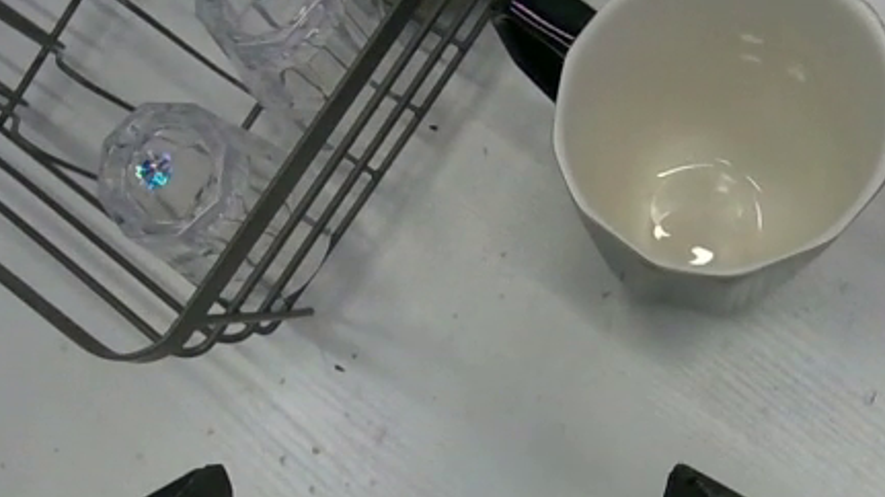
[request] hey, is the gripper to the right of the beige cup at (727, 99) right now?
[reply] No.
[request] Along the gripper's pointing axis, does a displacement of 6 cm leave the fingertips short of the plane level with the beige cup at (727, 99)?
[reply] Yes.
